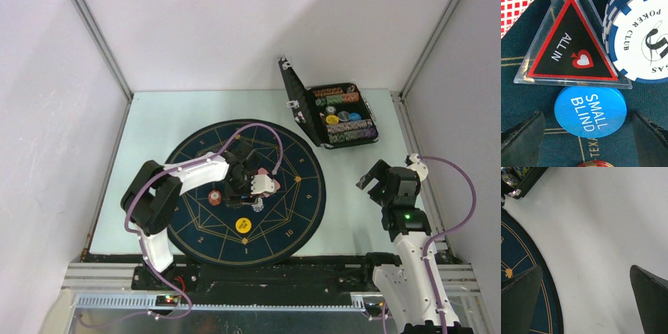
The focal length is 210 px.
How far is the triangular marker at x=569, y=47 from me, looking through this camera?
11.1 centimetres

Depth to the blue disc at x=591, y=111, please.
14.0 centimetres

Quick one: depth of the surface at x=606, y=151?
17.3 centimetres

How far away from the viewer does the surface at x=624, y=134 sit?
16.0 centimetres

